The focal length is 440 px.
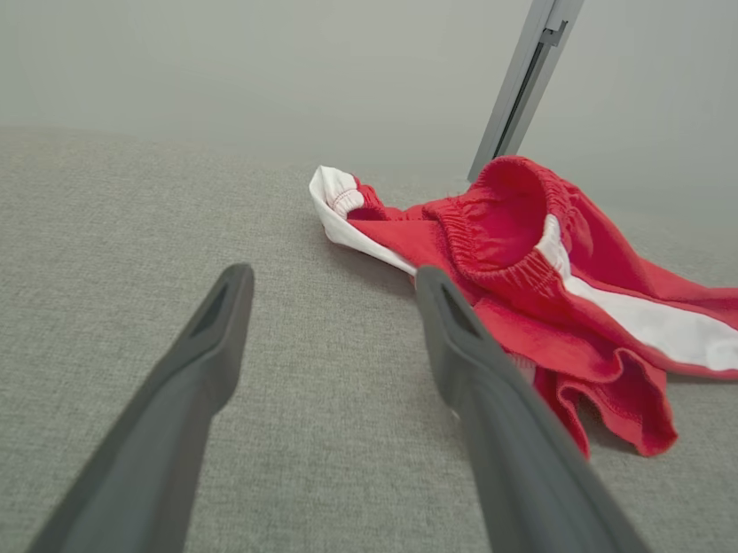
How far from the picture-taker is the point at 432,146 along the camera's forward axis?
706mm

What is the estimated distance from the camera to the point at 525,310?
22.0 centimetres

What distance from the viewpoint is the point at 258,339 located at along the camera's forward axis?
0.696 ft

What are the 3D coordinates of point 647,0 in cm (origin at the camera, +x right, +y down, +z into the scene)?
(38.9, -38.5, 58.2)

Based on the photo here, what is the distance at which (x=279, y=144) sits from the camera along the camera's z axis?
69.2 centimetres

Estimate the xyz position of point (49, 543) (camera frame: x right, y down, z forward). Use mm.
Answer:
(-38, 32, 51)

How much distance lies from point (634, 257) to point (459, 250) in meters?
0.108

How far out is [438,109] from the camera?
26.28 inches

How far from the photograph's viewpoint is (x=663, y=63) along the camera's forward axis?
0.633 metres

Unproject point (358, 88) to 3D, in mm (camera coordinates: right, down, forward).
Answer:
(-14, -288, 644)

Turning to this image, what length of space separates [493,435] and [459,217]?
191mm

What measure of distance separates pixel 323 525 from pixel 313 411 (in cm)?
4.4

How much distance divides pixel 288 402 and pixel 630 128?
742mm

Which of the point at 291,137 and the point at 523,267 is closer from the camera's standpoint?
the point at 523,267

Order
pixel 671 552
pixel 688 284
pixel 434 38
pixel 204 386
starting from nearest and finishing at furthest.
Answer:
pixel 204 386, pixel 671 552, pixel 688 284, pixel 434 38

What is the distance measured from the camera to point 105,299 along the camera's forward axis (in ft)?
0.703

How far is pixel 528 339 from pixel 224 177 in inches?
10.16

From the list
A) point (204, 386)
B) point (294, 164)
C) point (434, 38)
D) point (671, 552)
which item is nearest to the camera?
point (204, 386)

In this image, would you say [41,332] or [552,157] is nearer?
[41,332]

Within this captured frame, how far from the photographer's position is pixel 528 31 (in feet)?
1.986

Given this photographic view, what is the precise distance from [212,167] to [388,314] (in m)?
0.212

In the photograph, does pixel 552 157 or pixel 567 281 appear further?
pixel 552 157

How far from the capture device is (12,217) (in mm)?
253
